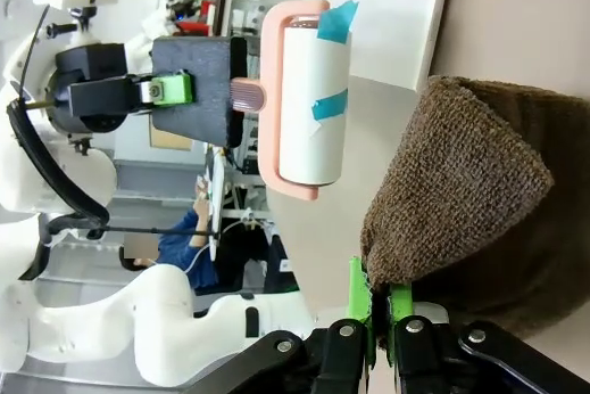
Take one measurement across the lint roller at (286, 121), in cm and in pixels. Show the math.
True size ≈ 13.0 cm
Edge pixels: (281, 192), (297, 1)
Size in pixels = √((297 − 281)² + (192 − 1)²) = 192 px
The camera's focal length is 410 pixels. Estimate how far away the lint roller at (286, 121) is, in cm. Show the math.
Distance from the camera = focal length × true size / size in pixels = 410 × 13.0 / 192 = 27.8 cm
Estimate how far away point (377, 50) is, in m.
0.308
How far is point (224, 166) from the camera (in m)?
2.207
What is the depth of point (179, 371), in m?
0.612
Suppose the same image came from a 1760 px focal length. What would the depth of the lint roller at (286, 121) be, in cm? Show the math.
Distance from the camera = focal length × true size / size in pixels = 1760 × 13.0 / 192 = 119.2 cm
